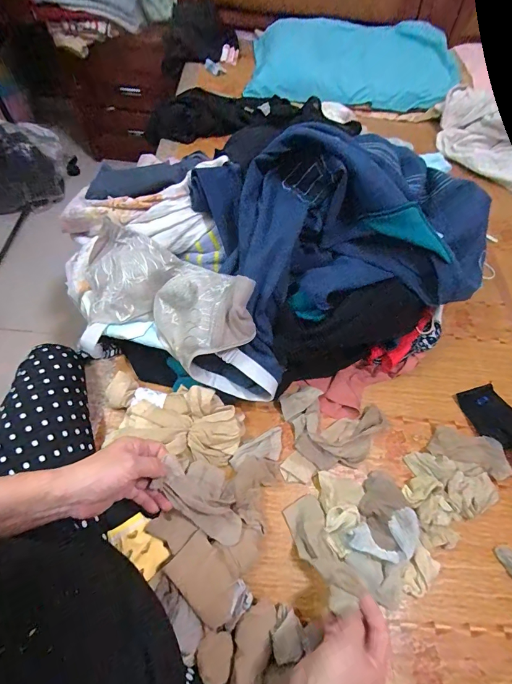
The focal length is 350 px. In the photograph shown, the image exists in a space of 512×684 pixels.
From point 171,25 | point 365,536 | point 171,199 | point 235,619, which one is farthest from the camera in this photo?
point 171,25

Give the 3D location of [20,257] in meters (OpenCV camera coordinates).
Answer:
(-0.856, -0.309, 1.287)

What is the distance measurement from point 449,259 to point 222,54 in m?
1.241

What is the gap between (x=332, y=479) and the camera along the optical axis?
1.850 feet

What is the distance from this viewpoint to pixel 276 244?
0.524 metres

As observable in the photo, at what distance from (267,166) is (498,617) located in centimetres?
72.9

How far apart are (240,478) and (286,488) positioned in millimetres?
78

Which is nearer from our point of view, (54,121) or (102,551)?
(102,551)

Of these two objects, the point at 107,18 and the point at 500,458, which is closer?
the point at 500,458

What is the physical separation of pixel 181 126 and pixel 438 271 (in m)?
0.881

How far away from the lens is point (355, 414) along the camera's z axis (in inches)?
24.84

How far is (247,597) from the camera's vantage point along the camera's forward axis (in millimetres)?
468

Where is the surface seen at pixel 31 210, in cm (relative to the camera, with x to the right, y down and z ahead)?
(-88.6, -52.1, 139.8)

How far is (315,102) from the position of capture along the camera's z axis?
70.3cm

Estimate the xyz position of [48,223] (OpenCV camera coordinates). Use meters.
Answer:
(-0.828, -0.472, 1.412)

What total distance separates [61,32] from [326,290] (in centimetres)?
136.7

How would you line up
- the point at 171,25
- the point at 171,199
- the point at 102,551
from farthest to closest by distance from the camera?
1. the point at 171,25
2. the point at 171,199
3. the point at 102,551

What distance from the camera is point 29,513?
1.129 ft

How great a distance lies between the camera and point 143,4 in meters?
1.229

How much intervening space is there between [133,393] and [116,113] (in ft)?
4.589

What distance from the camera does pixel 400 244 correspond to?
54.5 centimetres

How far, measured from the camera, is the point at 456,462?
591mm

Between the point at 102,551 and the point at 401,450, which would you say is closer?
the point at 102,551
